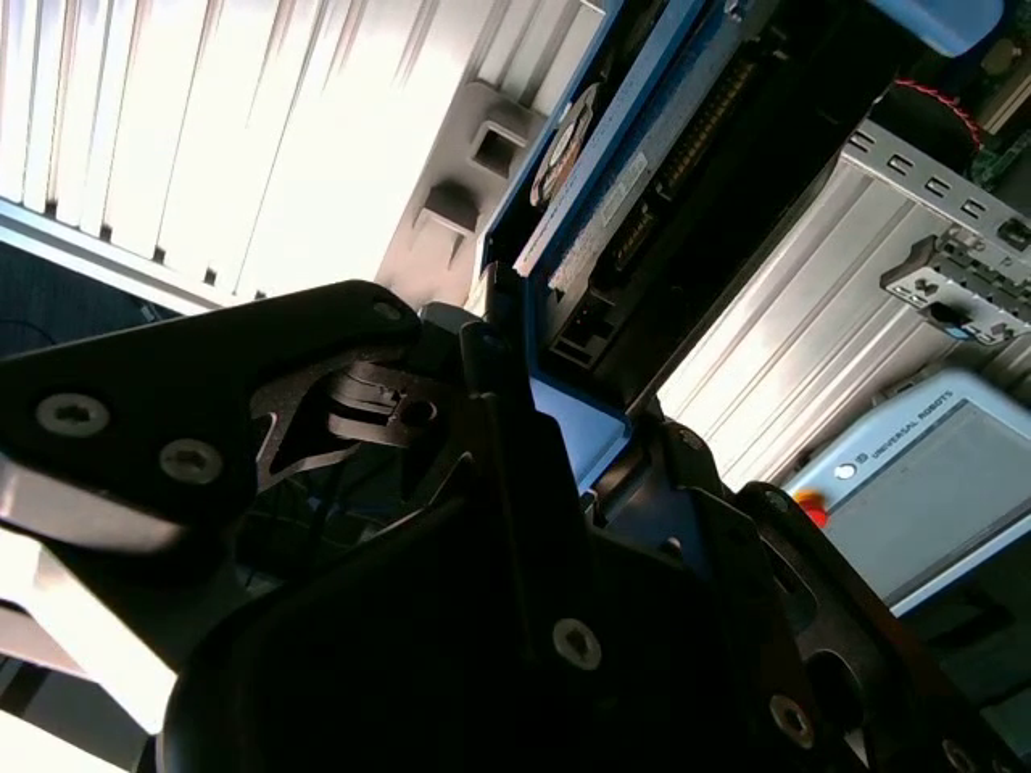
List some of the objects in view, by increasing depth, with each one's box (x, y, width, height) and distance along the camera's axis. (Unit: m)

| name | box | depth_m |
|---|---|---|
| perforated metal bracket | [843, 121, 188, 164] | 0.289 |
| red emergency stop button | [794, 491, 34, 37] | 0.568 |

